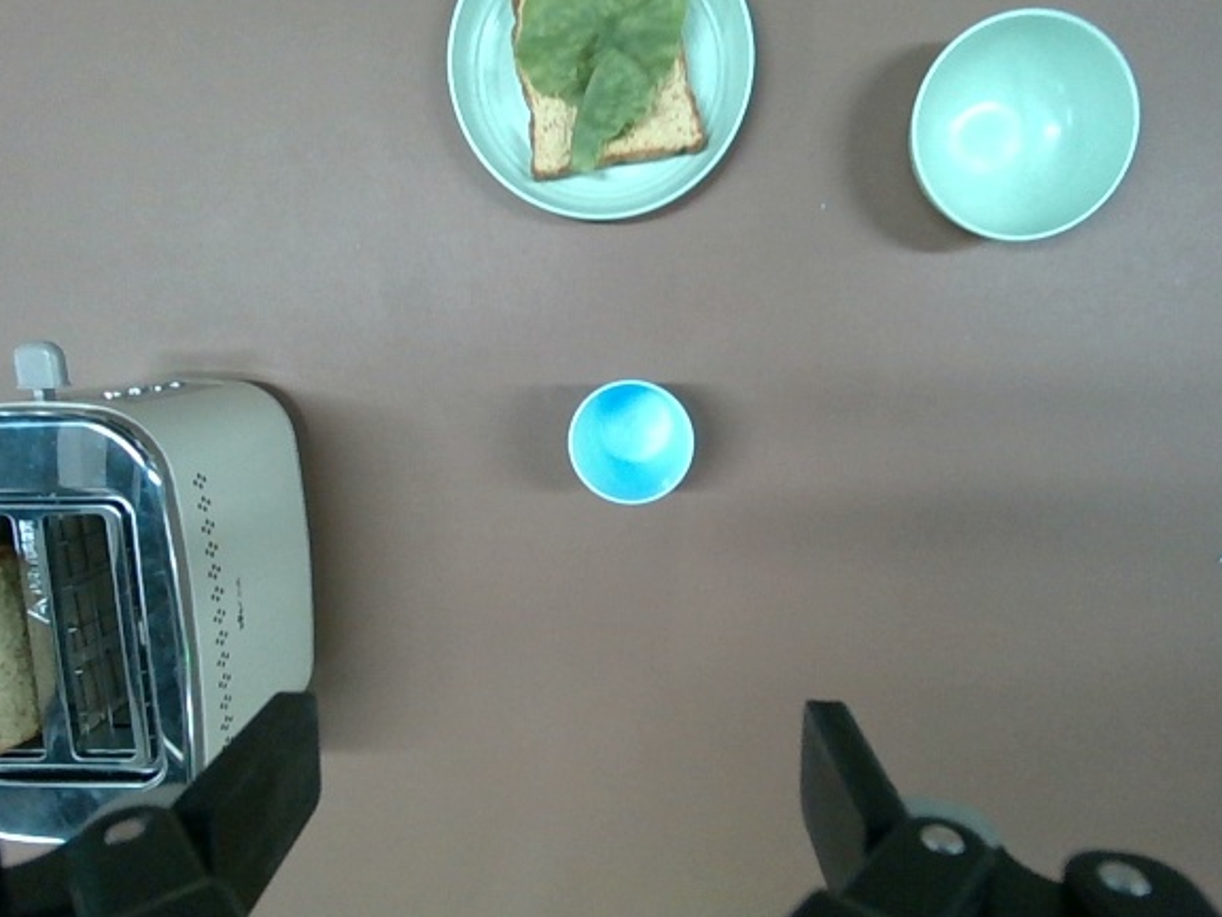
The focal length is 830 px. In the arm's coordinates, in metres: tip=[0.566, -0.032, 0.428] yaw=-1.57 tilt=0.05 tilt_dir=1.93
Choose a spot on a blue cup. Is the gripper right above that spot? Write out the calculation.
Blue cup: at (633, 440)
Going straight down, the gripper lands at: (629, 457)
Gap right in the image ≈ 0.003 m
Gap up in the image ≈ 0.012 m
Image right, in the arm's axes = (cos(yaw), sin(yaw)) = (cos(-1.57), sin(-1.57)) = (0.001, -1.000)
Image up, in the arm's axes = (-sin(yaw), cos(yaw)) = (1.000, 0.001)
Move = gap right · image right + gap up · image up = 0.003 · (0.001, -1.000) + 0.012 · (1.000, 0.001) = (0.012, -0.003) m
New position = tip + move = (0.566, -0.032) + (0.012, -0.003) = (0.578, -0.035) m
Length of the move = √(0.012² + (-0.003)²) = 0.012 m
Lined up (within 0.02 m)? 0.012 < 0.02, so yes
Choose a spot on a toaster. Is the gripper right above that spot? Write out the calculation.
Toaster: at (147, 504)
Going straight down, the gripper lands at: (629, 457)
Gap right in the image ≈ -0.246 m
Gap up in the image ≈ 0.001 m
Image right, in the arm's axes = (cos(yaw), sin(yaw)) = (cos(-1.57), sin(-1.57)) = (0.001, -1.000)
Image up, in the arm's axes = (-sin(yaw), cos(yaw)) = (1.000, 0.001)
Move = gap right · image right + gap up · image up = -0.246 · (0.001, -1.000) + 0.001 · (1.000, 0.001) = (0.001, 0.246) m
New position = tip + move = (0.566, -0.032) + (0.001, 0.246) = (0.567, 0.214) m
Length of the move = √(0.001² + 0.246²) = 0.246 m
Lined up (within 0.02 m)? 0.246 ≥ 0.02, so no
